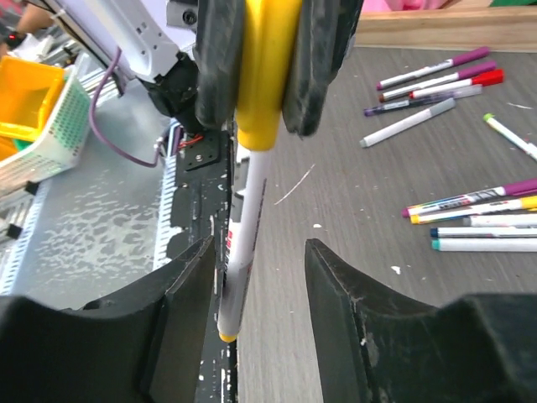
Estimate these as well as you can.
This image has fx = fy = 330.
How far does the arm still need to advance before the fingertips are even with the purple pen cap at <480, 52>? The along-axis distance from the fingertips to the purple pen cap at <480, 52> works out to 34.1 cm.
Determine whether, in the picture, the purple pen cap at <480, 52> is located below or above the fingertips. In the picture, the purple pen cap at <480, 52> is above the fingertips.
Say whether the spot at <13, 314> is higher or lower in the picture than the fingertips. In the picture, the spot at <13, 314> appears lower than the fingertips.
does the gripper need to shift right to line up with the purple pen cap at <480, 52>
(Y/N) Y
